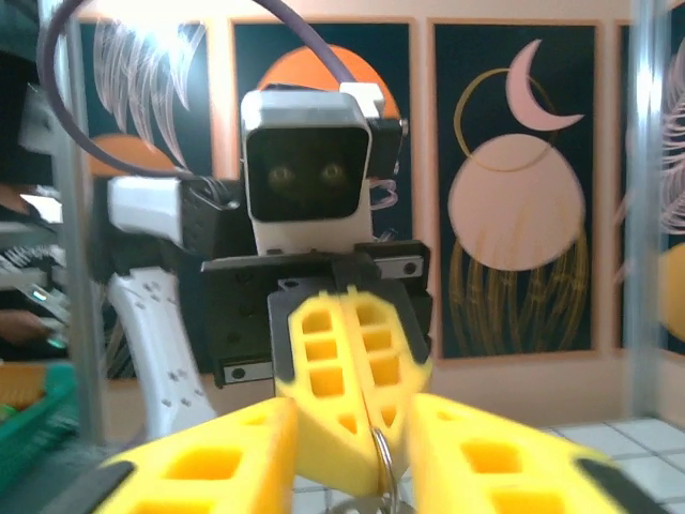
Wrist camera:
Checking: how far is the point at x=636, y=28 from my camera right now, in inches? 30.1 inches
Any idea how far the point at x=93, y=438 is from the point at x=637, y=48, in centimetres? 118.5 centimetres
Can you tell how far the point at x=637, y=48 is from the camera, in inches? 30.1 inches
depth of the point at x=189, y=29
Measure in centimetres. 70.3 centimetres
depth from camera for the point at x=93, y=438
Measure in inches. 28.1 inches
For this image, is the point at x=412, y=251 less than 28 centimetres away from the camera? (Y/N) Y
